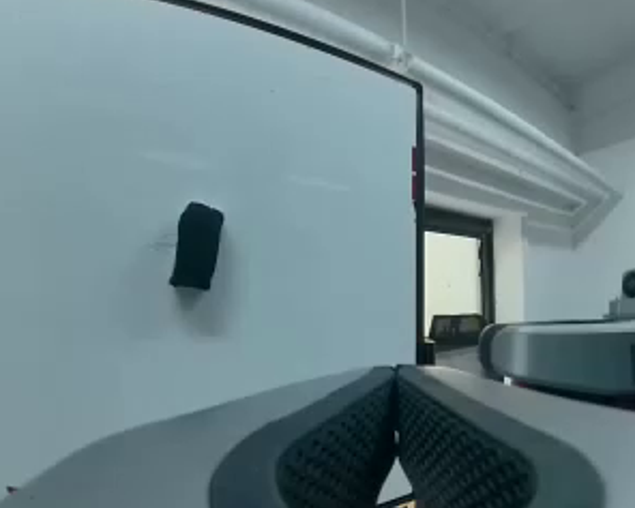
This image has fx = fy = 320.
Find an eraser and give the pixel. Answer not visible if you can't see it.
(196,245)
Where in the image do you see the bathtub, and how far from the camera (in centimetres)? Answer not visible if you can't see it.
not visible
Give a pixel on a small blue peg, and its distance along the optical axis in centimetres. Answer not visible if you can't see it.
not visible
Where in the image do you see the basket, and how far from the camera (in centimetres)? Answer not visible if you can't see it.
not visible
